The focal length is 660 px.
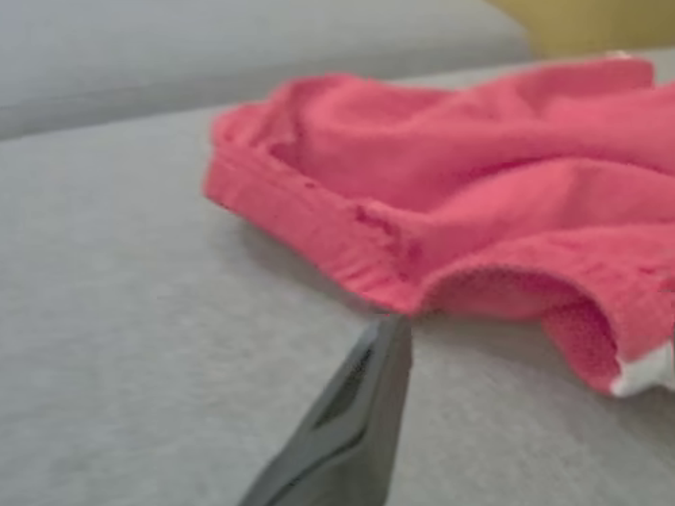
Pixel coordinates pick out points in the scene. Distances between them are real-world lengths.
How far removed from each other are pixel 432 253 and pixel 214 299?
7.0 centimetres

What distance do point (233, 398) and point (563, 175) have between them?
0.123m

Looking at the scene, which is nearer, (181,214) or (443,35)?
(181,214)

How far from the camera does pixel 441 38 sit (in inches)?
24.43

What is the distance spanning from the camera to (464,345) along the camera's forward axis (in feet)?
0.662

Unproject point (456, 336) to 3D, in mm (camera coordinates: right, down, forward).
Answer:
(37, 26, 206)

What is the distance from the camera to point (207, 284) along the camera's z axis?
0.771 ft

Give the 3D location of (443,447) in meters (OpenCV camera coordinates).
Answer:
(0.027, 0.052, 0.173)

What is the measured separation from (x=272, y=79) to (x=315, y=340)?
385 millimetres

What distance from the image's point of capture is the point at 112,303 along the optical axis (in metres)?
0.230

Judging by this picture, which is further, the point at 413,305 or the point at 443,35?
the point at 443,35

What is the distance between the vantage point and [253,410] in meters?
0.189

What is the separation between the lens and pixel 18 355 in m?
0.214

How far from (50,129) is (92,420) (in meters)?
0.367

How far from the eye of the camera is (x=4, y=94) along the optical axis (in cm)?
50.9

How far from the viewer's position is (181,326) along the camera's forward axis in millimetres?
219

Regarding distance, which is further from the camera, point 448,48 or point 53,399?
point 448,48

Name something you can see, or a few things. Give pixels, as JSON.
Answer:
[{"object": "shorts", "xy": [622, 219]}]
